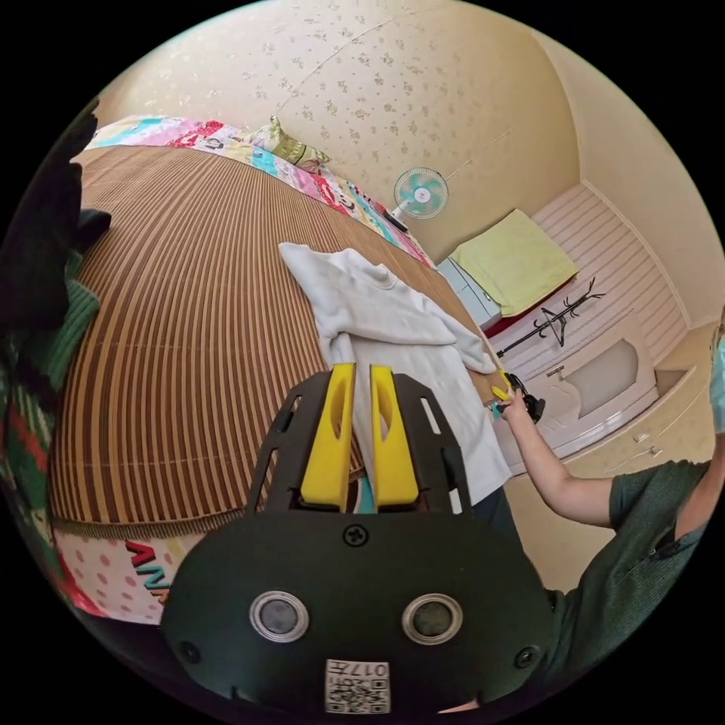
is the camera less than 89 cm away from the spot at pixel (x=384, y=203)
no

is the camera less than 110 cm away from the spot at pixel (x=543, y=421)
no

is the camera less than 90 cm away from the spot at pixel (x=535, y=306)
no

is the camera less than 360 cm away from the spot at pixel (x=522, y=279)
yes

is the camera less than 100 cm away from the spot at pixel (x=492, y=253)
no

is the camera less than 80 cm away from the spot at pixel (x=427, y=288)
no

